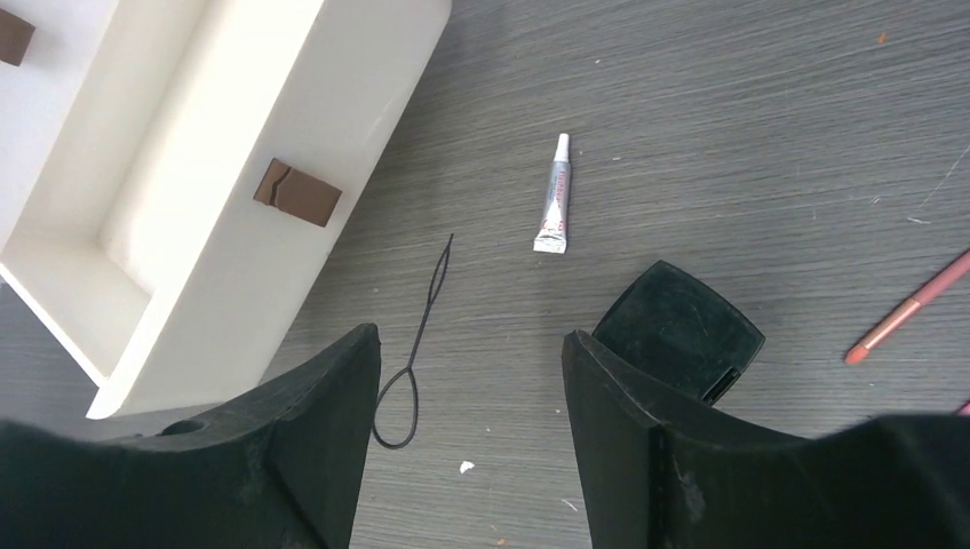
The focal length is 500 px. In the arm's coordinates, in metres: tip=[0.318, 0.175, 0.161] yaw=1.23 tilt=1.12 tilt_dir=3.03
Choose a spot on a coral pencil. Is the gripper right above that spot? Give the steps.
Coral pencil: pixel (954, 271)
Going straight down, the gripper lands at: (583, 357)
Offset right in the image ≈ 0.166 m
Offset up in the image ≈ 0.034 m
Image right, in the arm's axes = (cos(yaw), sin(yaw)) = (cos(1.23), sin(1.23)) = (0.334, 0.942)
Image up, in the arm's axes = (-sin(yaw), cos(yaw)) = (-0.942, 0.334)
Move = offset right × image right + offset up × image up = 0.166 × (0.334, 0.942) + 0.034 × (-0.942, 0.334) = (0.023, 0.168) m
Target = tip + move = (0.318, 0.175) + (0.023, 0.168) = (0.341, 0.343) m
Distance to move = √(0.023² + 0.168²) = 0.170 m
Lined up (within 0.02 m)? 0.170 ≥ 0.02, so no
